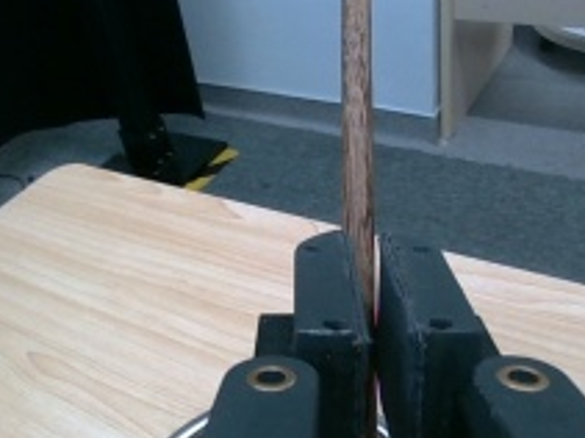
Next, the distance between the spot at 123,95 and the spot at 131,370. Measure in meters. Reply in plain English. About 1.22 m apart.
Next, the distance between the spot at 292,37 and the spot at 447,184. Measure in meters. Reply in plain English. About 0.59 m apart.
Next, the distance between the spot at 242,195 and the spot at 295,142. Measure in meters. Reply in plain English. About 0.25 m apart.
